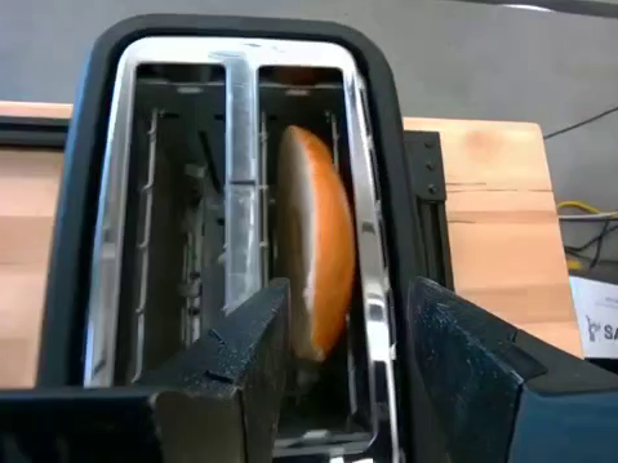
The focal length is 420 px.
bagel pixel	column 320, row 257
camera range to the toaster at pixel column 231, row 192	7 inches
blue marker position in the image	Not in view
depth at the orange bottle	Orange bottle not visible
